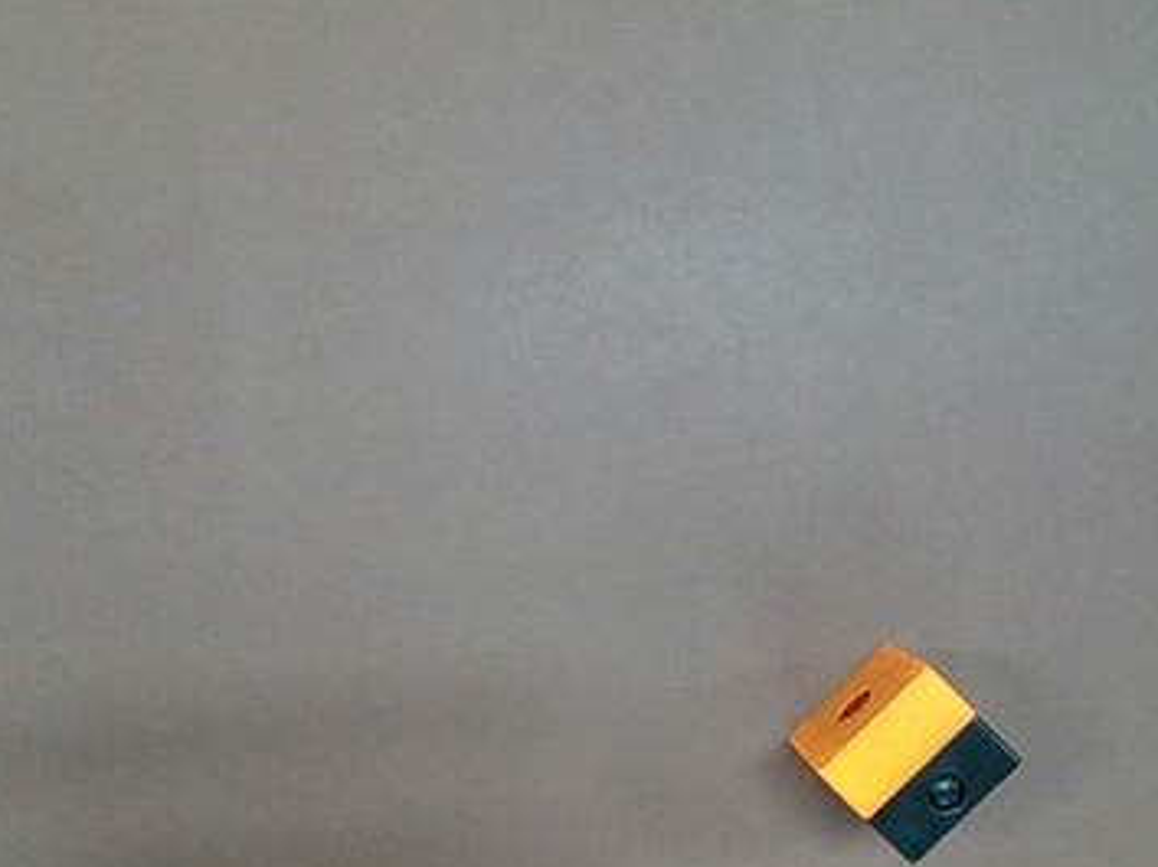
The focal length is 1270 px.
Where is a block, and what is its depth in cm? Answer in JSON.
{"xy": [894, 741], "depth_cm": 58.5}
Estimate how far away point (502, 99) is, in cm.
62.6
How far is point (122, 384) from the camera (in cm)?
64.5
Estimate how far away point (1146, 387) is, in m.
0.64
